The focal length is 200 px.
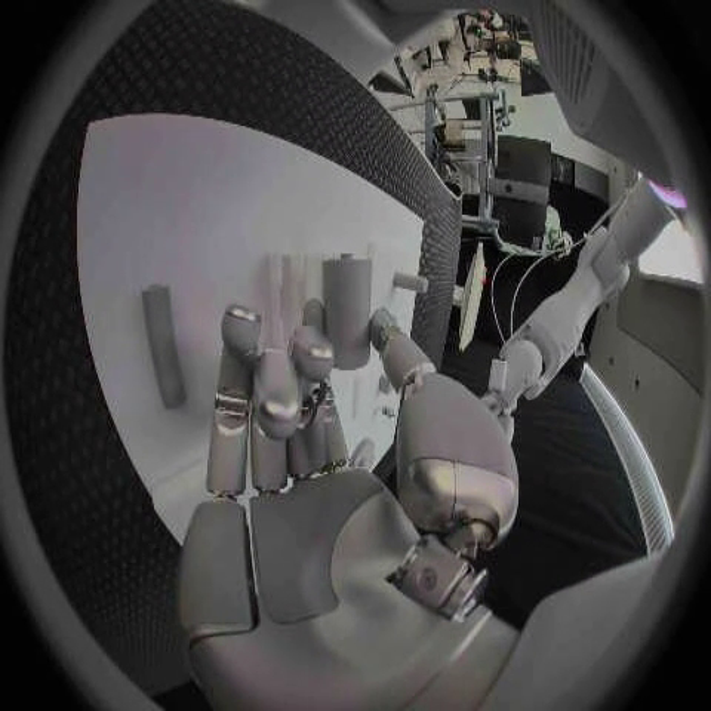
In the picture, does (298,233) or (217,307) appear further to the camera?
(298,233)

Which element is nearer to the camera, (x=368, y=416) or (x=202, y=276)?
(x=202, y=276)

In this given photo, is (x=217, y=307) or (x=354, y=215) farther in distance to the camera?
(x=354, y=215)

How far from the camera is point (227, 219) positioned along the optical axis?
0.097 m

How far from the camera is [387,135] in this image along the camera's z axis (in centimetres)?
18.7

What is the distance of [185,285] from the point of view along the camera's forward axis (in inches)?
3.45

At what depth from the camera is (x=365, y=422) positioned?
301 mm

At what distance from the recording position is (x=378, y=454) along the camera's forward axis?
388 millimetres

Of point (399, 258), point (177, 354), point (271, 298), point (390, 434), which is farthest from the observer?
point (390, 434)

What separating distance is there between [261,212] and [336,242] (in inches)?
2.94

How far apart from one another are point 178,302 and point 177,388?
39mm

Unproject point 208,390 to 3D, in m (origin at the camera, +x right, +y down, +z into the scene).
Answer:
(-0.095, 0.019, 0.112)

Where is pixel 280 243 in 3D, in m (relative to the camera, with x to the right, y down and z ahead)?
(-0.050, -0.064, 0.129)

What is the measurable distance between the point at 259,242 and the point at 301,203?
0.140ft

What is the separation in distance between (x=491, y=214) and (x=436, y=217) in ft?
3.159

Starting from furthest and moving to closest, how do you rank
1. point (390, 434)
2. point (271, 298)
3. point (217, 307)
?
1. point (390, 434)
2. point (271, 298)
3. point (217, 307)

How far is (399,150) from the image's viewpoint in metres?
0.212

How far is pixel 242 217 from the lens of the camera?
0.338 ft

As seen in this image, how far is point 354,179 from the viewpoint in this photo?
0.549 feet

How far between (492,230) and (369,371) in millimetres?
1159

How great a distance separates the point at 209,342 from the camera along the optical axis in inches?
4.22

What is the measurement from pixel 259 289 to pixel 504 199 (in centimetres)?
135.9

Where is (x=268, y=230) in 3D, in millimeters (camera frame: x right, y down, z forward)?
(-56, -68, 120)
